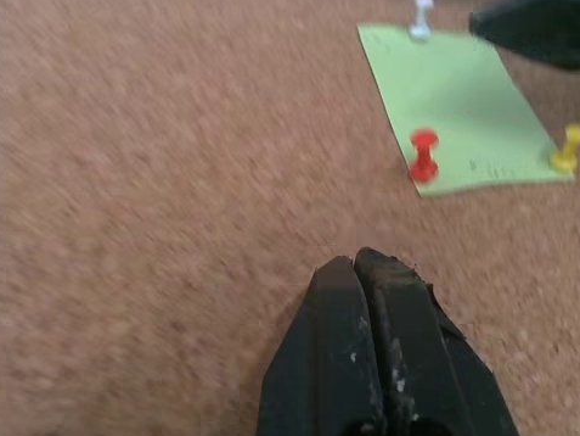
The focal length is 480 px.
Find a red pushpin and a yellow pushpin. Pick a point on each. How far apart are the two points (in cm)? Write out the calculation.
Red pushpin: at (422, 154), depth ≈ 12.3 cm
Yellow pushpin: at (569, 149), depth ≈ 13.9 cm
Difference in the image plane ≈ 4.7 cm
Depth difference = 13.9 − 12.3 = 1.6 cm
Distance = √(difference in the image plane² + depth difference²) = √(4.7² + 1.6²) = 5.0 cm
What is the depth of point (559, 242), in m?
0.12
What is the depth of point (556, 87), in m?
0.17
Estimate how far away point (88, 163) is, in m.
0.12
